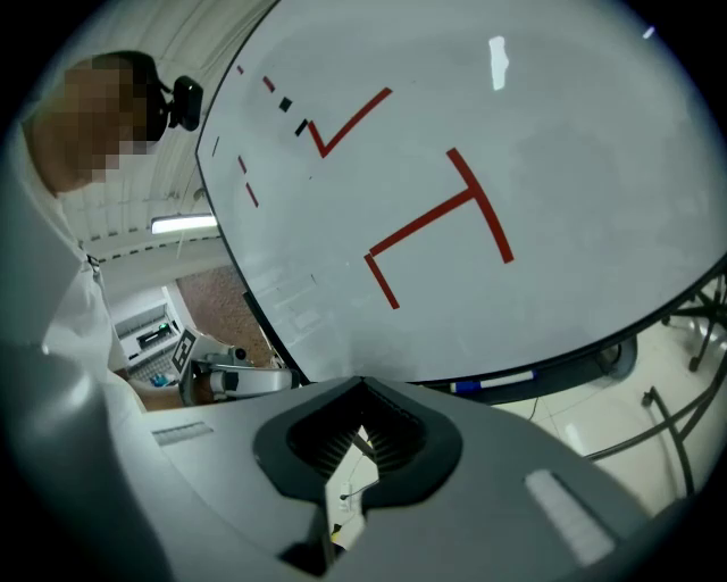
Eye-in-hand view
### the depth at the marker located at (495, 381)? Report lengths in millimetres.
Somewhere near 175 mm.

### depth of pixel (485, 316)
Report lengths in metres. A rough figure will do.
0.17 m, roughly.

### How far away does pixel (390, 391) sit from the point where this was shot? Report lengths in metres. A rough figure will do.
Roughly 0.09 m.

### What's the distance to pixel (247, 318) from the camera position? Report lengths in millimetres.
3625 mm, roughly.

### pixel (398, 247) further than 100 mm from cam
yes

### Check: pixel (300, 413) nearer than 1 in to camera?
no

